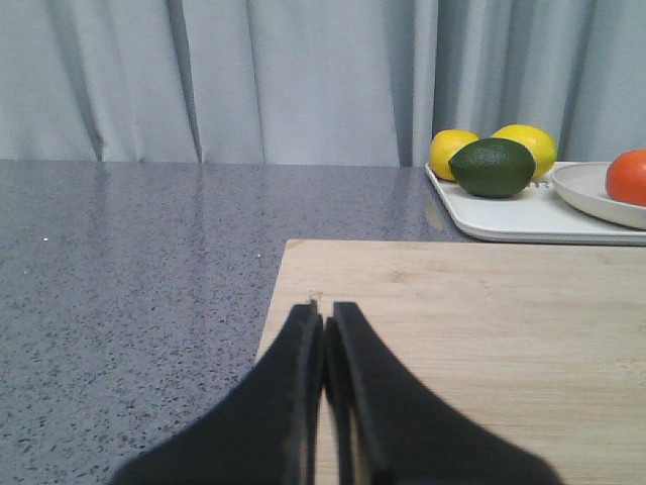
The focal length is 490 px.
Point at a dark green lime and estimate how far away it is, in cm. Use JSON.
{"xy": [492, 167], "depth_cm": 51.3}
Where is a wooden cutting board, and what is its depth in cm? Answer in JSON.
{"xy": [526, 333], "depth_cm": 26.9}
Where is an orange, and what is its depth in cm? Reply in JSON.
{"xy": [627, 172], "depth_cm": 48.5}
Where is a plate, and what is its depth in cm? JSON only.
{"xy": [581, 181], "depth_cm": 58.3}
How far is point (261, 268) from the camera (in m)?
0.379
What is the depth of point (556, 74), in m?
0.663
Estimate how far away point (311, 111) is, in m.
0.672
